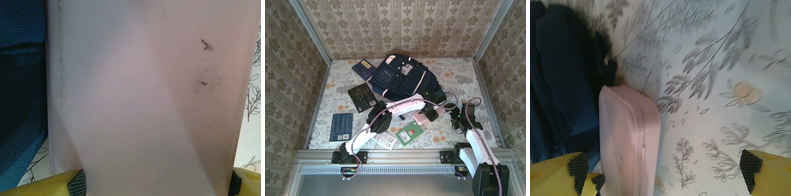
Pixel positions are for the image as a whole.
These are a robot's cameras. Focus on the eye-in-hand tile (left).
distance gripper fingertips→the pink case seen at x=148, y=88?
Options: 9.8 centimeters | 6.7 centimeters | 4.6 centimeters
4.6 centimeters

